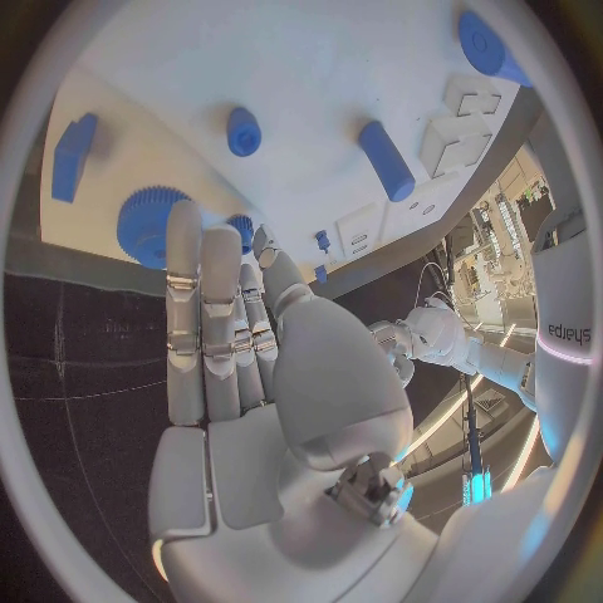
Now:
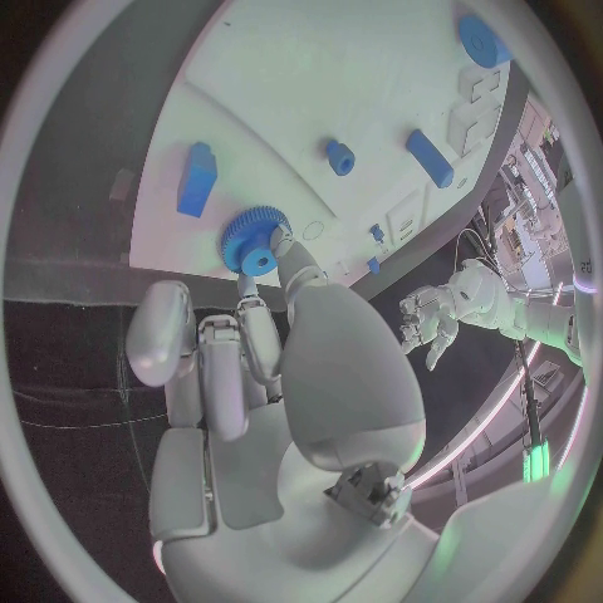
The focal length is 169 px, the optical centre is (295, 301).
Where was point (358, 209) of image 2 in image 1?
[290, 208]
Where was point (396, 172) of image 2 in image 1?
[343, 173]
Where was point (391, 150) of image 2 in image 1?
[335, 140]
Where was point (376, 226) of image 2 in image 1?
[322, 233]
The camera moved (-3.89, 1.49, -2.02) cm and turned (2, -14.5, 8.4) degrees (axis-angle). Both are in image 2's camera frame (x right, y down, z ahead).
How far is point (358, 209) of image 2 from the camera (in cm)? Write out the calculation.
Match in image 1: (290, 208)
Lens distortion: too large to triangulate
Depth by eye ≈ 14.2 cm
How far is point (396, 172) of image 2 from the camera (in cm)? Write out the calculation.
Match in image 1: (343, 173)
Lens distortion: too large to triangulate
Depth by eye ≈ 11.4 cm
